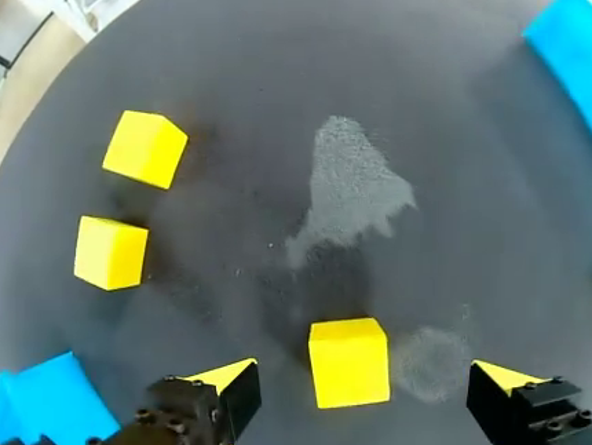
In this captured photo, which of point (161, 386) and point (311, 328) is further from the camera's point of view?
point (311, 328)

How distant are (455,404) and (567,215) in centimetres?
13.7

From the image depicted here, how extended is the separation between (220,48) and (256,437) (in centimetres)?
22.6

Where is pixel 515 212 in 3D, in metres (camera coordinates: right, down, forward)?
(0.118, -0.009, 0.125)

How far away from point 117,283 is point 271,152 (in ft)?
0.331

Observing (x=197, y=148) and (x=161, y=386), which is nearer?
(x=161, y=386)

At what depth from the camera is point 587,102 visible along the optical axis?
111 mm

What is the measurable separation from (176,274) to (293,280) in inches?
2.46

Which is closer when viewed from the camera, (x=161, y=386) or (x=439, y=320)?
(x=161, y=386)

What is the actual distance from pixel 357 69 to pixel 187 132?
98 mm

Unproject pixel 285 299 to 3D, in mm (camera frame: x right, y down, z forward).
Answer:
(-6, 36, 134)

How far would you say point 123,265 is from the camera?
5.02 inches

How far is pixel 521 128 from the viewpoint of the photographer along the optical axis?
12.9cm

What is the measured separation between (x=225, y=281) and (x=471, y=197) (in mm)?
132

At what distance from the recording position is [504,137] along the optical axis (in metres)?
0.130

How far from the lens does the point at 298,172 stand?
14.0 centimetres

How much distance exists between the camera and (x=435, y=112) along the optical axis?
136 mm

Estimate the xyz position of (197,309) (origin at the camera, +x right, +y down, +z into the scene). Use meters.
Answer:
(-0.052, 0.042, 0.139)

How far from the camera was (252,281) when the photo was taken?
137 mm

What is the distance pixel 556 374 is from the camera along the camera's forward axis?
109mm

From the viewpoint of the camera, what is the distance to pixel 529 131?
0.129 metres
